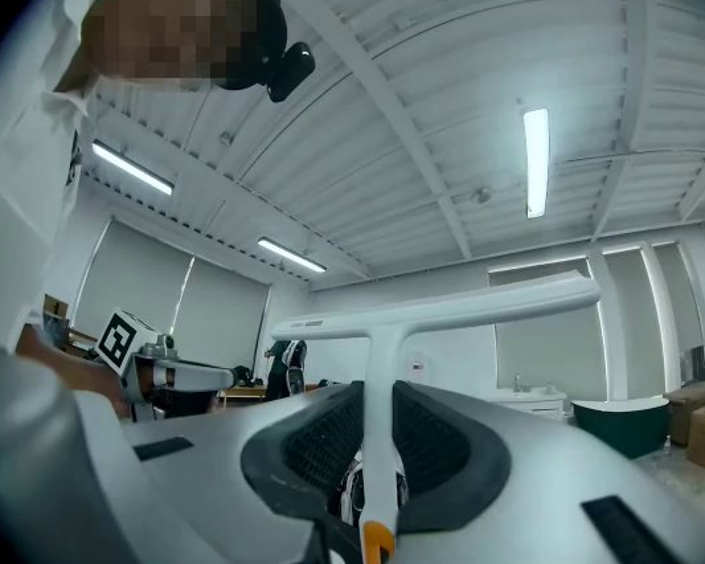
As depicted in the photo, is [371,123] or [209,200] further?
[209,200]

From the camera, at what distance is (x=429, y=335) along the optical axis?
2.947m

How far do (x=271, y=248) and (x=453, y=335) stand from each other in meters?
2.930

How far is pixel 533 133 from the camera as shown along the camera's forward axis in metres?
0.806

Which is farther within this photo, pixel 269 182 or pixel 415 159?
pixel 269 182

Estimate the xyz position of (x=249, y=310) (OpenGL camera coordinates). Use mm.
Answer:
(-2242, -604, -4131)

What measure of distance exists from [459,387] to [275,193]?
3.551m

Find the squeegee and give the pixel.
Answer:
(434, 314)

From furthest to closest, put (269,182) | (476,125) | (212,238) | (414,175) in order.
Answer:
(212,238)
(269,182)
(414,175)
(476,125)

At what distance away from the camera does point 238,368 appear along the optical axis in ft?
11.536

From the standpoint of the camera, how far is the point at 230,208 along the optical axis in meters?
2.609

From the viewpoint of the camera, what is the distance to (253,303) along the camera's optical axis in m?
4.213

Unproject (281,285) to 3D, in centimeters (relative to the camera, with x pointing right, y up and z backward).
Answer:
(-166.9, -7.5, -459.3)

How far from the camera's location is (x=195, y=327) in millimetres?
3340

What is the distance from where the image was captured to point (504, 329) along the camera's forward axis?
228.5cm

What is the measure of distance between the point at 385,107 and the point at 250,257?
12.720 feet

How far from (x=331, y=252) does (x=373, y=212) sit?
1078 millimetres

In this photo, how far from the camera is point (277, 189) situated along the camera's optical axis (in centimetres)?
222.4
